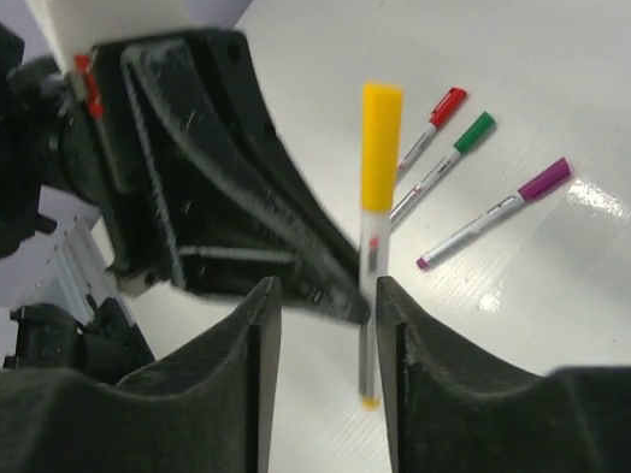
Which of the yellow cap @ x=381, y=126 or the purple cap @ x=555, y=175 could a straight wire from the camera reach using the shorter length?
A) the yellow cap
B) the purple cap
A)
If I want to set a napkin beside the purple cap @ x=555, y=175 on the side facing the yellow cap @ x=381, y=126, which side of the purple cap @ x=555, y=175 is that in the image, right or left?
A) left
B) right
A)
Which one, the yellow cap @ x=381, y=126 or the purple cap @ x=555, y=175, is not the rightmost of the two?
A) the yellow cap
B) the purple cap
A)
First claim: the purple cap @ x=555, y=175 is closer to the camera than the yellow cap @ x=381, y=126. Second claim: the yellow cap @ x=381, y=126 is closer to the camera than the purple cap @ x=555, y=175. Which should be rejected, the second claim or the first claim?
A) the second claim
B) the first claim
B)
